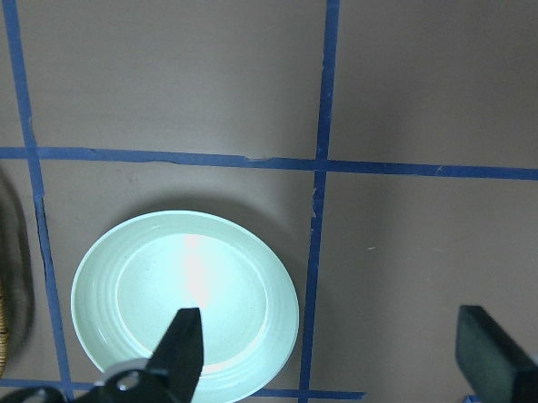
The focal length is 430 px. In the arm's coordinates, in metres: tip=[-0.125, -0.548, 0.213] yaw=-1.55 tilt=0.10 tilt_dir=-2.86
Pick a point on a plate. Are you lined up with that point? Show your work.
Plate: pixel (162, 262)
Going straight down, the gripper lands at: (309, 187)
Offset right in the picture ≈ -0.130 m
Offset up in the picture ≈ -0.063 m
Picture right, in the arm's axes = (cos(yaw), sin(yaw)) = (cos(-1.55), sin(-1.55)) = (0.021, -1.000)
Picture up, in the arm's axes = (-sin(yaw), cos(yaw)) = (1.000, 0.021)
Move = offset right × picture right + offset up × picture up = -0.130 × (0.021, -1.000) + (-0.063) × (1.000, 0.021) = (-0.066, 0.129) m
Target = tip + move = (-0.125, -0.548) + (-0.066, 0.129) = (-0.191, -0.419) m
Length of the move = √((-0.066)² + 0.129²) = 0.145 m
Lined up (within 0.02 m)? 0.145 ≥ 0.02, so no
